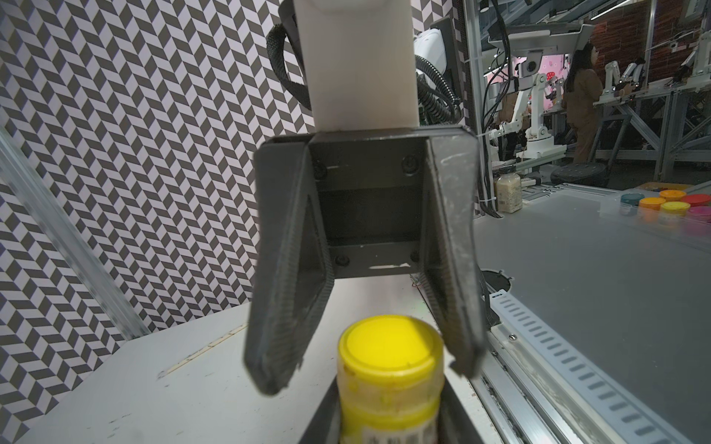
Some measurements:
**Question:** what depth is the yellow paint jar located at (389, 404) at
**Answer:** approx. 2.5 inches

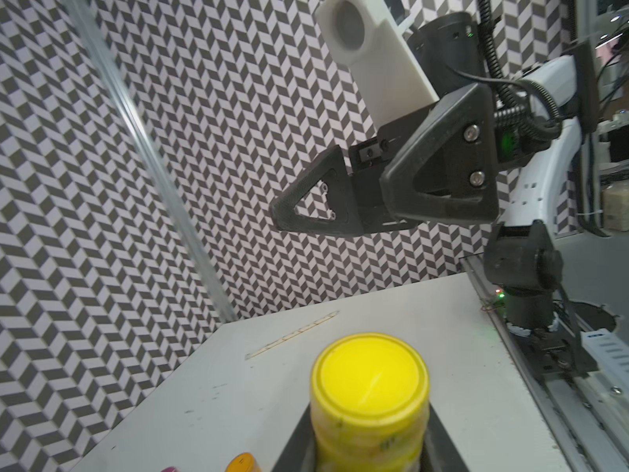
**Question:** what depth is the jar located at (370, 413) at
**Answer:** approx. 2.2 inches

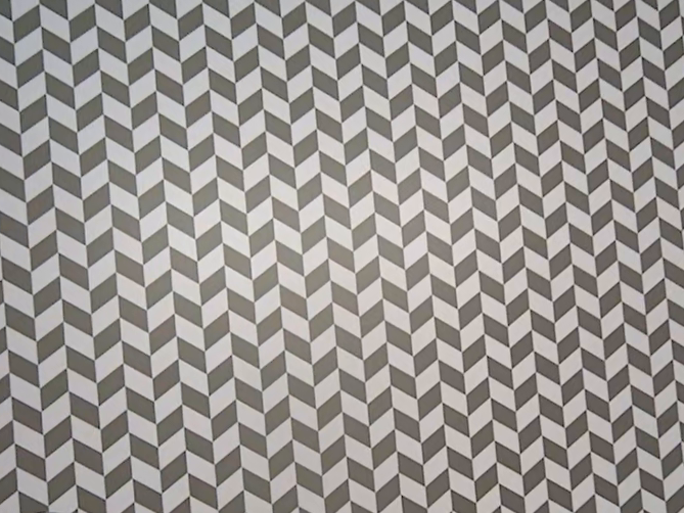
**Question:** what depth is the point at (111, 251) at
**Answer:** approx. 24.0 inches

